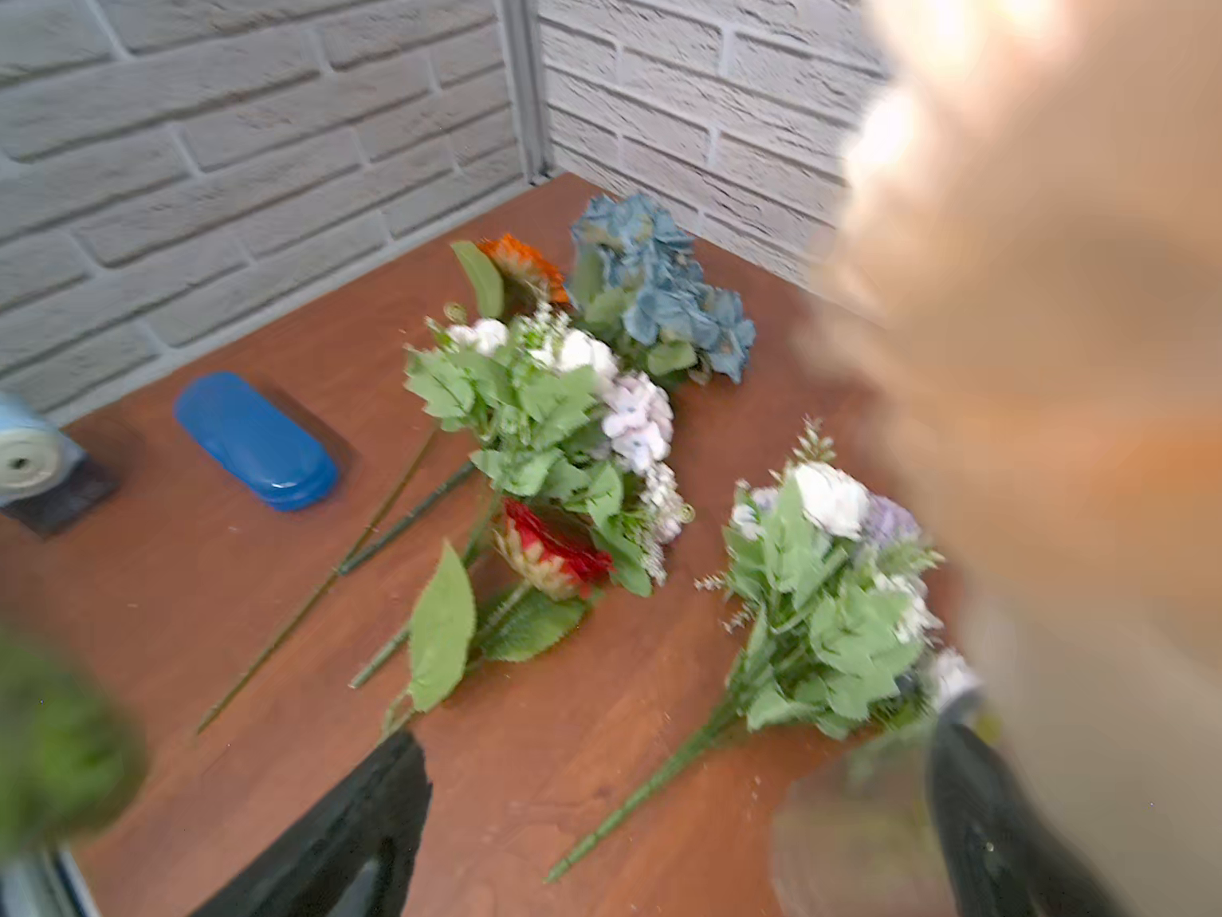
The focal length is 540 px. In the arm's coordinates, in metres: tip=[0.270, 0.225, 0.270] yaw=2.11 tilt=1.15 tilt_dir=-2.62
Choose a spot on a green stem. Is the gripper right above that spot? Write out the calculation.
Green stem: pixel (726, 713)
Where the gripper would land: (657, 868)
Offset right in the picture ≈ 0.040 m
Offset up in the picture ≈ 0.069 m
Picture right, in the arm's axes = (cos(yaw), sin(yaw)) = (cos(2.11), sin(2.11)) = (-0.513, 0.858)
Picture up, in the arm's axes = (-sin(yaw), cos(yaw)) = (-0.858, -0.513)
Move = offset right · picture right + offset up · picture up = 0.040 · (-0.513, 0.858) + 0.069 · (-0.858, -0.513) = (-0.080, -0.001) m
Target = tip + move = (0.270, 0.225) + (-0.080, -0.001) = (0.190, 0.224) m
Length of the move = √((-0.080)² + (-0.001)²) = 0.080 m
Lined up (within 0.02 m)? 0.080 ≥ 0.02, so no
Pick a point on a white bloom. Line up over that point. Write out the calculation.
White bloom: pixel (832, 493)
Where the gripper would land: (657, 868)
Offset right in the picture ≈ 0.102 m
Offset up in the picture ≈ 0.164 m
Picture right, in the arm's axes = (cos(yaw), sin(yaw)) = (cos(2.11), sin(2.11)) = (-0.513, 0.858)
Picture up, in the arm's axes = (-sin(yaw), cos(yaw)) = (-0.858, -0.513)
Move = offset right · picture right + offset up · picture up = 0.102 · (-0.513, 0.858) + 0.164 · (-0.858, -0.513) = (-0.193, 0.003) m
Target = tip + move = (0.270, 0.225) + (-0.193, 0.003) = (0.077, 0.228) m
Length of the move = √((-0.193)² + 0.003²) = 0.193 m
Lined up before the move (within 0.02 m)? 0.193 ≥ 0.02, so no
